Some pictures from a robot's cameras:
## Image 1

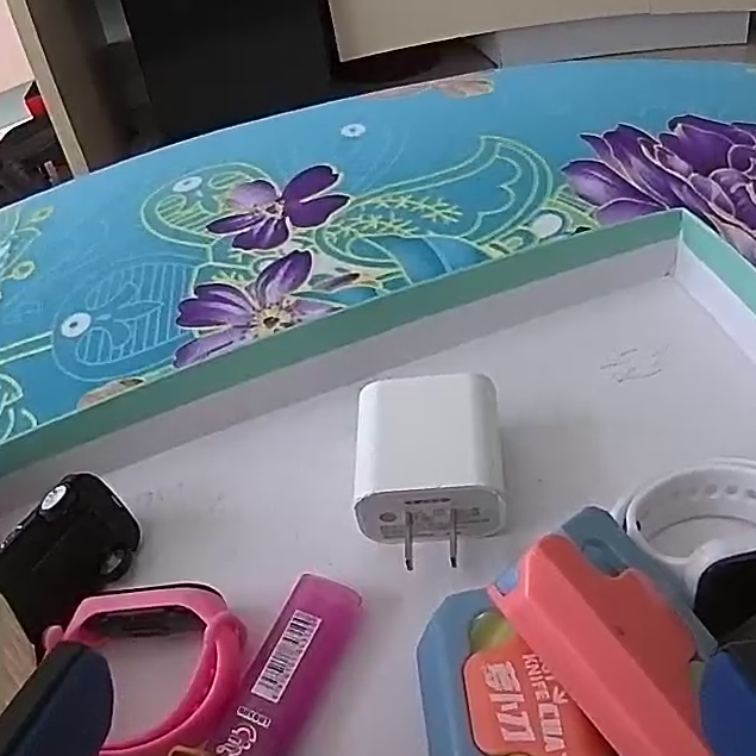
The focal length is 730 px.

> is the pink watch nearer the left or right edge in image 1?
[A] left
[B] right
[A] left
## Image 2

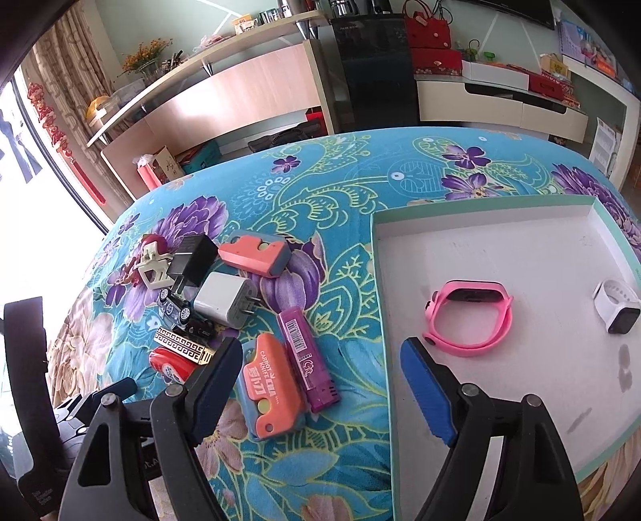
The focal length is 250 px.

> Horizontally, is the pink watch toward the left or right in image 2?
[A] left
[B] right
[B] right
